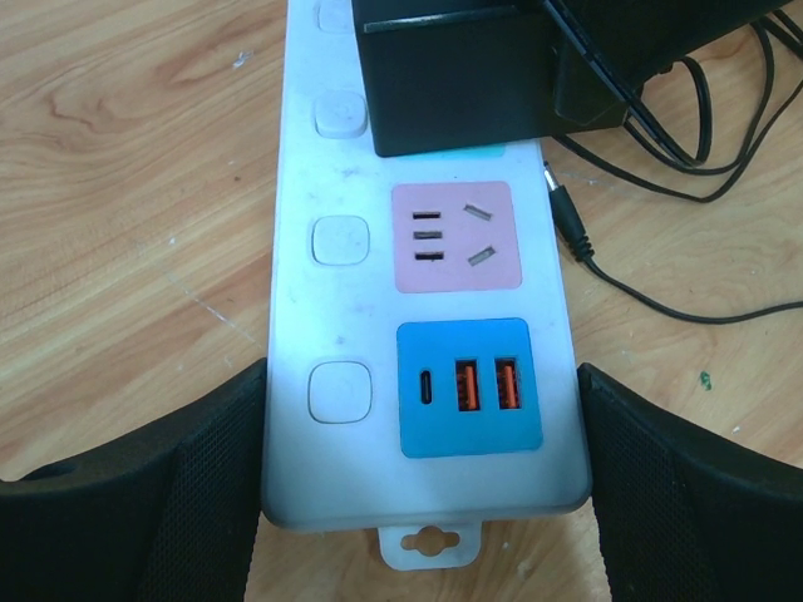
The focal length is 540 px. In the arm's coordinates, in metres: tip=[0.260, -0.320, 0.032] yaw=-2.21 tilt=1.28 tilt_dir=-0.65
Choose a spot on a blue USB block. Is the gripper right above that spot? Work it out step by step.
Blue USB block: at (464, 360)
Spot straight below the gripper: (433, 374)
Offset right in the image ≈ 0.008 m
Offset up in the image ≈ 0.000 m
Image right, in the arm's axes = (cos(yaw), sin(yaw)) = (cos(-2.21), sin(-2.21)) = (-0.597, -0.803)
Image up, in the arm's axes = (-sin(yaw), cos(yaw)) = (0.803, -0.597)
Move = offset right * image right + offset up * image up = 0.008 * (-0.597, -0.803) + 0.000 * (0.803, -0.597) = (-0.005, -0.006) m
New position = tip + move = (0.260, -0.320) + (-0.005, -0.006) = (0.255, -0.326) m
Length of the move = sqrt((-0.005)^2 + (-0.006)^2) = 0.008 m
Lined up (within 0.02 m)? 0.008 < 0.02, so yes
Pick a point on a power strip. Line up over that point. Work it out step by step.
Power strip: at (424, 435)
Spot straight below the gripper: (433, 374)
Offset right in the image ≈ -0.001 m
Offset up in the image ≈ -0.020 m
Image right, in the arm's axes = (cos(yaw), sin(yaw)) = (cos(-2.21), sin(-2.21)) = (-0.597, -0.803)
Image up, in the arm's axes = (-sin(yaw), cos(yaw)) = (0.803, -0.597)
Move = offset right * image right + offset up * image up = -0.001 * (-0.597, -0.803) + (-0.020) * (0.803, -0.597) = (-0.015, 0.013) m
New position = tip + move = (0.260, -0.320) + (-0.015, 0.013) = (0.245, -0.307) m
Length of the move = sqrt((-0.015)^2 + 0.013^2) = 0.01985 m
Lined up before moving (within 0.02 m)? 0.01985 < 0.02, so yes
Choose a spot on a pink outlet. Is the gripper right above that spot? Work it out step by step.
Pink outlet: at (454, 218)
Spot straight below the gripper: (433, 374)
Offset right in the image ≈ 0.005 m
Offset up in the image ≈ 0.039 m
Image right, in the arm's axes = (cos(yaw), sin(yaw)) = (cos(-2.21), sin(-2.21)) = (-0.597, -0.803)
Image up, in the arm's axes = (-sin(yaw), cos(yaw)) = (0.803, -0.597)
Move = offset right * image right + offset up * image up = 0.005 * (-0.597, -0.803) + 0.039 * (0.803, -0.597) = (0.028, -0.027) m
New position = tip + move = (0.260, -0.320) + (0.028, -0.027) = (0.288, -0.347) m
Length of the move = sqrt(0.028^2 + (-0.027)^2) = 0.039 m
Lined up (within 0.02 m)? 0.039 >= 0.02, so no
